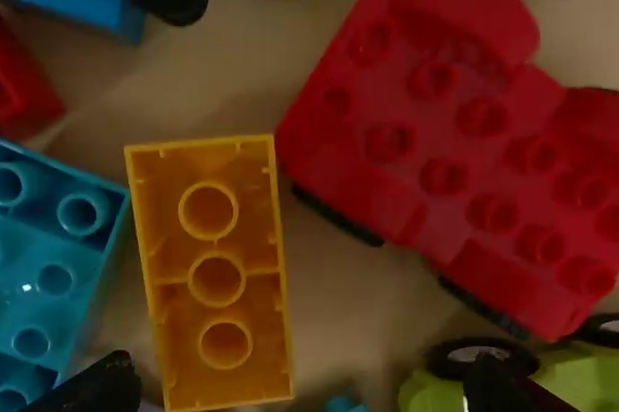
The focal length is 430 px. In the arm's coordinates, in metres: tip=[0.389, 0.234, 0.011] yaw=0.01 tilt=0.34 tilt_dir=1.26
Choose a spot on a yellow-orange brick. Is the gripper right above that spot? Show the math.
Yellow-orange brick: pixel (216, 273)
Where the gripper would land: (297, 360)
Offset right in the picture ~ -0.020 m
Offset up in the picture ~ 0.020 m
Picture right, in the arm's axes = (cos(yaw), sin(yaw)) = (cos(0.01), sin(0.01)) = (1.000, 0.010)
Picture up, in the arm's axes = (-sin(yaw), cos(yaw)) = (-0.010, 1.000)
Move = offset right * picture right + offset up * picture up = -0.020 * (1.000, 0.010) + 0.020 * (-0.010, 1.000) = (-0.020, 0.020) m
New position = tip + move = (0.389, 0.234) + (-0.020, 0.020) = (0.369, 0.254) m
Distance to move = sqrt((-0.020)**2 + 0.020**2) = 0.028 m
Lined up (within 0.02 m)? 0.028 >= 0.02, so no
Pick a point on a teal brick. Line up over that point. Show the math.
Teal brick: pixel (24, 273)
Where the gripper would land: (297, 360)
Offset right in the picture ~ -0.062 m
Offset up in the picture ~ 0.023 m
Picture right, in the arm's axes = (cos(yaw), sin(yaw)) = (cos(0.01), sin(0.01)) = (1.000, 0.010)
Picture up, in the arm's axes = (-sin(yaw), cos(yaw)) = (-0.010, 1.000)
Move = offset right * picture right + offset up * picture up = -0.062 * (1.000, 0.010) + 0.023 * (-0.010, 1.000) = (-0.062, 0.022) m
New position = tip + move = (0.389, 0.234) + (-0.062, 0.022) = (0.327, 0.256) m
Distance to move = sqrt((-0.062)**2 + 0.022**2) = 0.066 m
Already lined up (within 0.02 m)? 0.066 >= 0.02, so no
